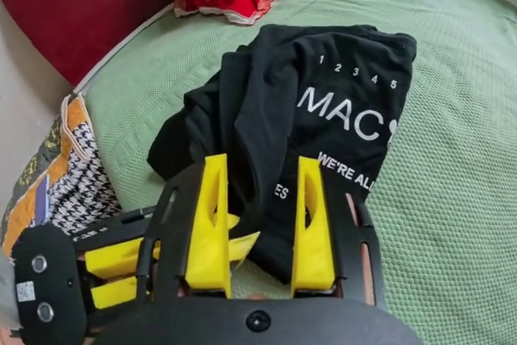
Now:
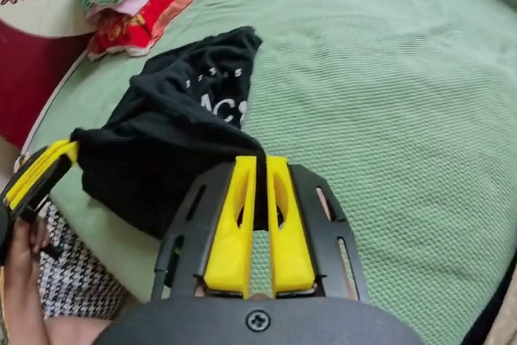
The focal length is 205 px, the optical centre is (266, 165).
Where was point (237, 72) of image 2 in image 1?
[392, 84]
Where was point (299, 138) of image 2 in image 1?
[442, 185]
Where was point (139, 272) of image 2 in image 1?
hidden
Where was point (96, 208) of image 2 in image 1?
[157, 185]
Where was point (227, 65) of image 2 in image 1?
[381, 71]
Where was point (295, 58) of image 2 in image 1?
[438, 88]
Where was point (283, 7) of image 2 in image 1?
[414, 23]
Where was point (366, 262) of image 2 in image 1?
[462, 329]
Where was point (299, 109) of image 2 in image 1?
[444, 150]
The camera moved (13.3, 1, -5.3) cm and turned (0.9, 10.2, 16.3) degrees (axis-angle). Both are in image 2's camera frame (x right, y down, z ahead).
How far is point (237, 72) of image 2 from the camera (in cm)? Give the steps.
Same point in image 1: (392, 84)
Lens distortion: too large to triangulate
Depth by eye ≈ 30.7 cm
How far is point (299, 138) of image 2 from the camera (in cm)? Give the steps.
Same point in image 1: (442, 185)
Lens distortion: too large to triangulate
Depth by eye ≈ 29.1 cm
